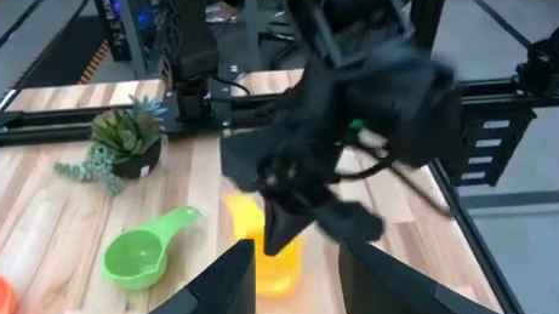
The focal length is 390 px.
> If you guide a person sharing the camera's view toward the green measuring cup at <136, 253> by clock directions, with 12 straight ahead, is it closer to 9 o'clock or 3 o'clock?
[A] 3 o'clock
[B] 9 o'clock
[B]
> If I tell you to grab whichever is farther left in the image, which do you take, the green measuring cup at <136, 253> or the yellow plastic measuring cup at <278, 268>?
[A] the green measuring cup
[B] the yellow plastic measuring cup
[A]
